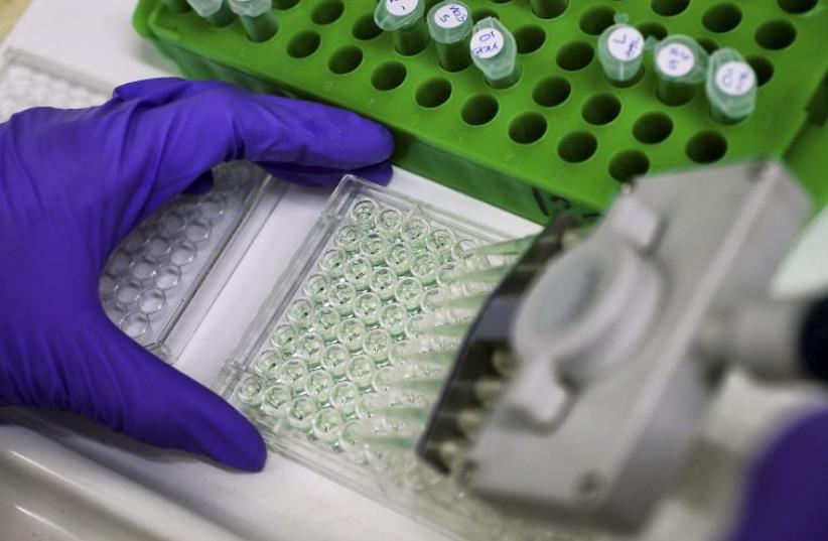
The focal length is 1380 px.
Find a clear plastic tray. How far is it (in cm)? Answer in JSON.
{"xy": [371, 352], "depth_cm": 41.5}
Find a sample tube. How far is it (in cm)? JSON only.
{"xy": [730, 87], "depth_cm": 39.6}
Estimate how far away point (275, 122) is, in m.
0.434
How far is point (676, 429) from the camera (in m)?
0.293
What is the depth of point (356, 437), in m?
0.406
